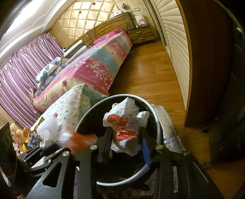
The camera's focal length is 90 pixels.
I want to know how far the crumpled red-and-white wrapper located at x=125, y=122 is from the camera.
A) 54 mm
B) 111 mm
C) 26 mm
B)
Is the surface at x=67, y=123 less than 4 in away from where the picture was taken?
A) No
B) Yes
A)
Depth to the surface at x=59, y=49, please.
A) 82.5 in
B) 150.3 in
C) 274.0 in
A)
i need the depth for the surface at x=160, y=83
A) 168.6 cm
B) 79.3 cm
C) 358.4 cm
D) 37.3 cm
B)
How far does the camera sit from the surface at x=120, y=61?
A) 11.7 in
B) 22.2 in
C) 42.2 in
C)
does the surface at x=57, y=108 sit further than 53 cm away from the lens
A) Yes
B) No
B)
